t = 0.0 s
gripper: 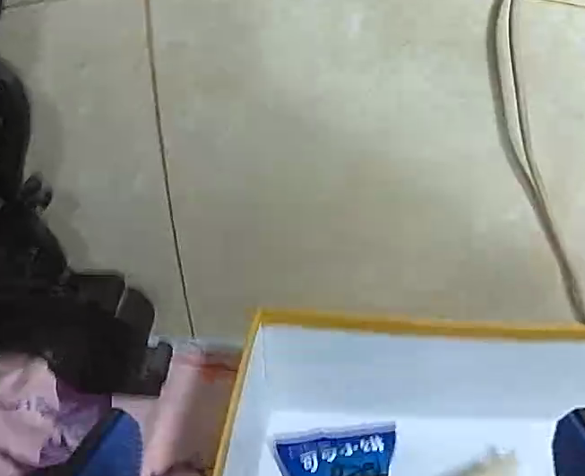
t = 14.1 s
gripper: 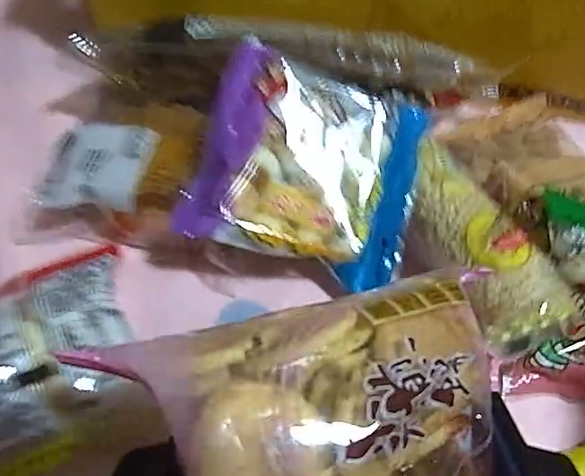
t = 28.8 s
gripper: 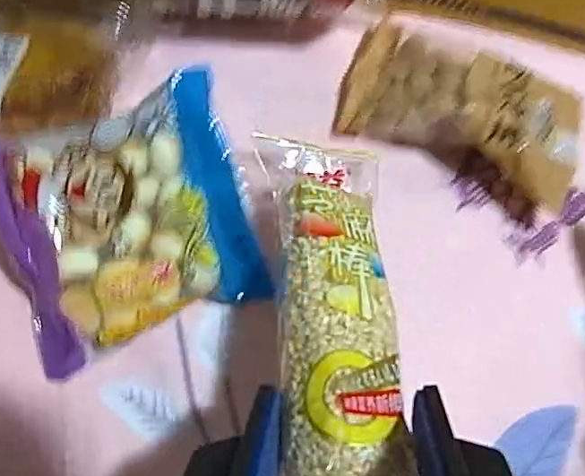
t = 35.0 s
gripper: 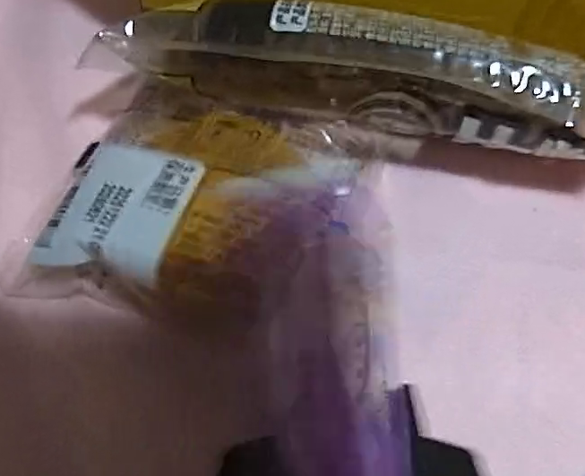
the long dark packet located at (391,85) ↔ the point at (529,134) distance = 38 mm
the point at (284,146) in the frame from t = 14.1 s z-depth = 169 mm
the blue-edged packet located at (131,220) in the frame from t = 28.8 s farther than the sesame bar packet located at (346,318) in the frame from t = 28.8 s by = 29 mm
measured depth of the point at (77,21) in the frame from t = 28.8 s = 177 mm
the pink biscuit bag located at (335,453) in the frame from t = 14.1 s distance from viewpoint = 86 mm
